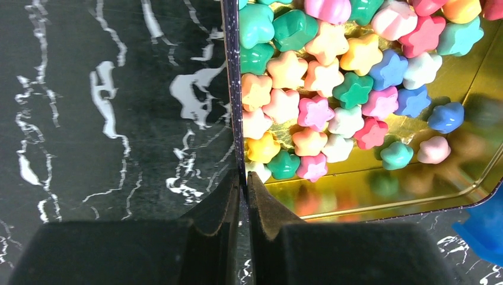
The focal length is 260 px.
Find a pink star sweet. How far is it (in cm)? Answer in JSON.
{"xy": [317, 113], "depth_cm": 15.8}
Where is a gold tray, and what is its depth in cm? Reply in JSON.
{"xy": [362, 192], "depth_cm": 19.8}
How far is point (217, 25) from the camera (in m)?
0.14
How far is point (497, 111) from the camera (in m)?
0.17
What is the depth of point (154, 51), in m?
0.14
